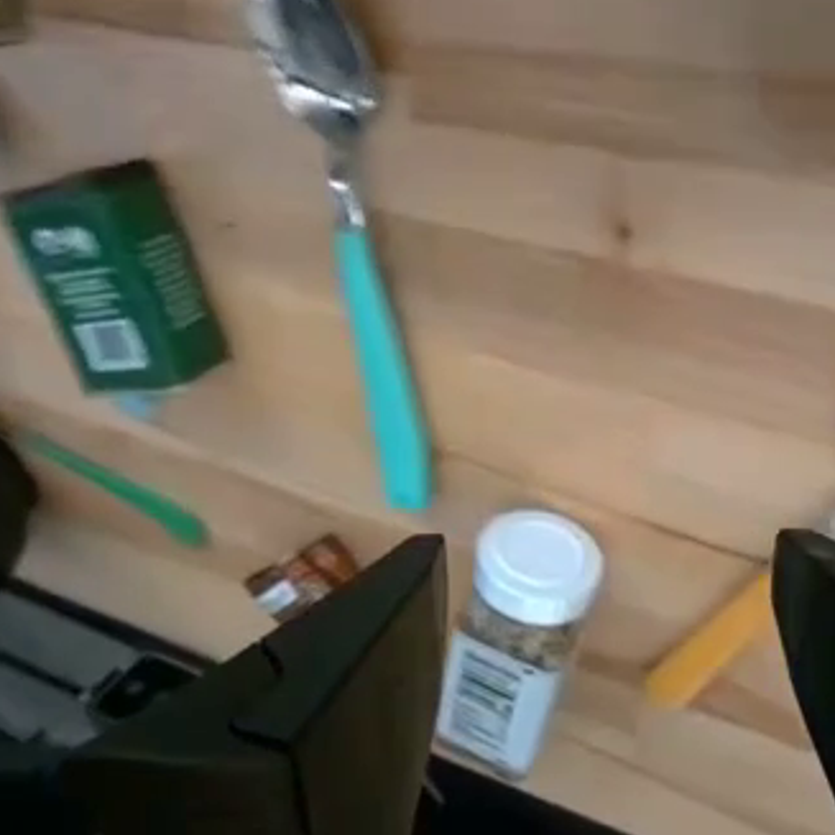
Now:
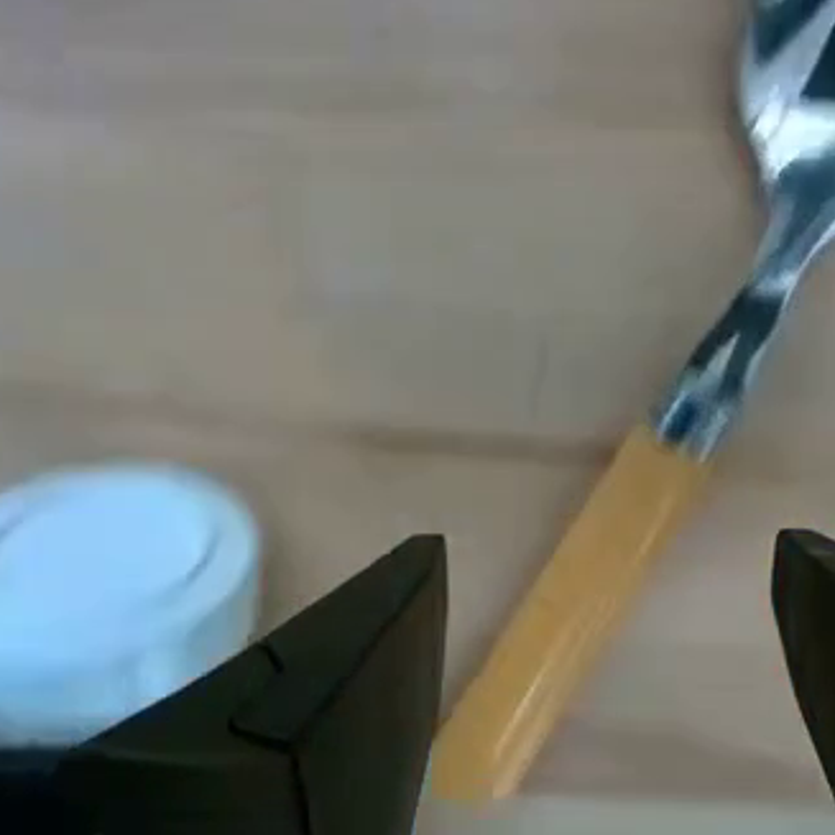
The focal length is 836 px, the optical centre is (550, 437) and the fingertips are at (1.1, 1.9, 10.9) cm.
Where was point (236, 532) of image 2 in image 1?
[595, 557]
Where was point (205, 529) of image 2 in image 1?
[583, 553]
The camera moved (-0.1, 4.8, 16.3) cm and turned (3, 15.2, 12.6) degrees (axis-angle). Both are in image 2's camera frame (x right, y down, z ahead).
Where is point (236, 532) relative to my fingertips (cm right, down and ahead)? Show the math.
Match in image 1: (595, 557)
Lens distortion: small
With the camera's turn undone = (595, 557) rotated by (-3, -15.2, -12.6) degrees = (403, 616)
Parallax in x = 403 − 236 = 167 px
Pixels from centre = 403 − 550 = -147 px
Depth = (focal length × move right − pixels from centre × move ahead) / parallax = (836 × (-0.1) − (-147) × 16.3) / 167 = (-83.6 − (-2396.1)) / 167 = 2312.5 / 167 = 13.8 cm
Right of the camera = (x − centre x) × depth / focal length = (236 − 550) × 13.8 / 836 = -5.2 cm
Down from the camera = (y − centre y) × depth / focal length = (532 − 437) × 13.8 / 836 = 1.6 cm
From the fingertips = (right, down, depth) − fingertips = (-5.2, 1.6, 13.8) − (1.1, 1.9, 10.9) = (-6.3, -0.3, 2.9) cm
Would the fingertips close on that exact spot? no
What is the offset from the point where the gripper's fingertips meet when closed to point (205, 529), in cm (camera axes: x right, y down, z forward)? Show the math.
Match in image 1: (583, 553)
Lens distortion: small
With the camera's turn undone = (583, 553) rotated by (-3, -15.2, -12.6) degrees = (390, 615)
Parallax in x = 390 − 205 = 185 px
Pixels from centre = 390 − 550 = -160 px
Depth = (focal length × move right − pixels from centre × move ahead) / parallax = (836 × (-0.1) − (-160) × 16.3) / 185 = (-83.6 − (-2608)) / 185 = 2524.4 / 185 = 13.6 cm
Right of the camera = (x − centre x) × depth / focal length = (205 − 550) × 13.6 / 836 = -5.6 cm
Down from the camera = (y − centre y) × depth / focal length = (529 − 437) × 13.6 / 836 = 1.5 cm
From the fingertips = (right, down, depth) − fingertips = (-5.6, 1.5, 13.6) − (1.1, 1.9, 10.9) = (-6.7, -0.4, 2.7) cm
Would the fingertips close on that exact spot? no
